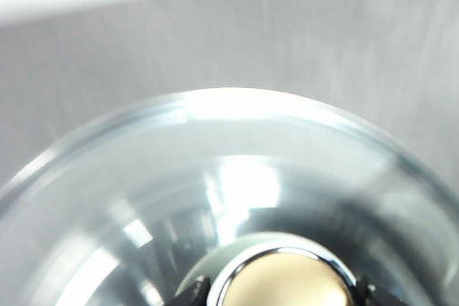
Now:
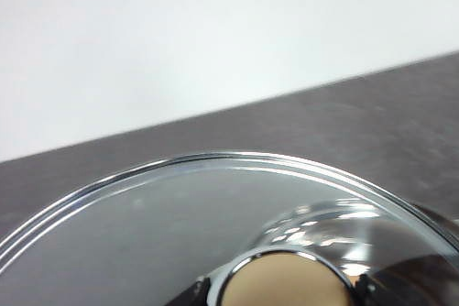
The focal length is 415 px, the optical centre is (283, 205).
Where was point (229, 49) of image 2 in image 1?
out of view
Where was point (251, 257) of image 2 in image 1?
moved
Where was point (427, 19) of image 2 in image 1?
out of view
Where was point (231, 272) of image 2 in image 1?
moved
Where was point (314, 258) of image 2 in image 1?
moved
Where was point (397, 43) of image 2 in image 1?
out of view
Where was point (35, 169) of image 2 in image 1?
out of view
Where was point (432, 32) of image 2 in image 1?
out of view
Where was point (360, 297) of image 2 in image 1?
on the gripper
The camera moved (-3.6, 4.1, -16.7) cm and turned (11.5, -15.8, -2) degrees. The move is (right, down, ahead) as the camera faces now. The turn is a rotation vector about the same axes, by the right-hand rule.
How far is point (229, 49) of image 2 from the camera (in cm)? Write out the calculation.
Match in image 1: out of view, so can't triangulate
Depth by eye: about 72.9 cm
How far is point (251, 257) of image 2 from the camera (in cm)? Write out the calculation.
Match in image 1: it moved, so can't triangulate
Depth by eye: about 11.6 cm
